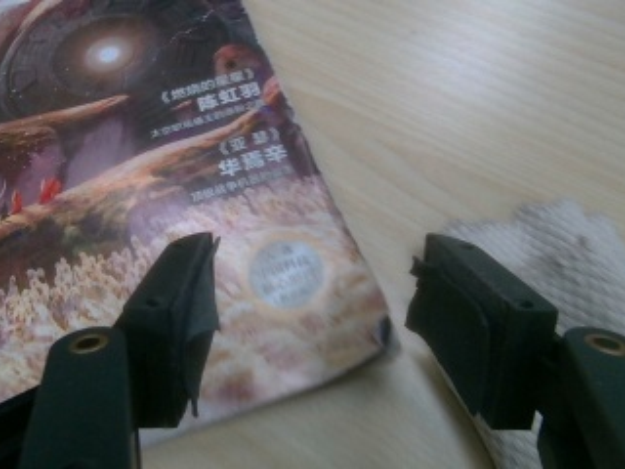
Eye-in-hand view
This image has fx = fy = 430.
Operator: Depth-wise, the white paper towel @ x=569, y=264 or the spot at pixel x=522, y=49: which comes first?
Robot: The white paper towel @ x=569, y=264 is the nearer one.
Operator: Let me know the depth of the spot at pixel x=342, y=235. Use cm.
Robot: 15.3 cm or so.
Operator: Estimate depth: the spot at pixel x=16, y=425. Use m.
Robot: About 0.059 m.
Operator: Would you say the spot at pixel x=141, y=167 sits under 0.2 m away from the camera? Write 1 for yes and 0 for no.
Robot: 1
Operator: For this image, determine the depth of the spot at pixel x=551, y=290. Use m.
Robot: Its depth is about 0.148 m.
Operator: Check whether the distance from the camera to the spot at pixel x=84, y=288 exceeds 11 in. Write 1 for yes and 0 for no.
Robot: 0
